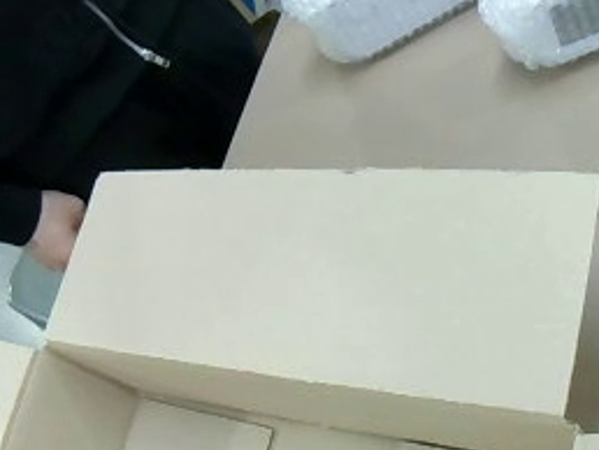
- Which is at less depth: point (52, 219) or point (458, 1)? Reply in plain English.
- Point (458, 1) sits closer.
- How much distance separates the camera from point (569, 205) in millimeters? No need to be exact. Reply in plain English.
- About 384 millimetres.
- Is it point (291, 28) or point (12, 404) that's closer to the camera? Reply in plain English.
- point (12, 404)
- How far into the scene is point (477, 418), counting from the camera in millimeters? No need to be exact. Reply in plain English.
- Depth: 392 millimetres.
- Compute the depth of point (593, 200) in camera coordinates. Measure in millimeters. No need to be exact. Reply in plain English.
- Somewhere near 380 millimetres.
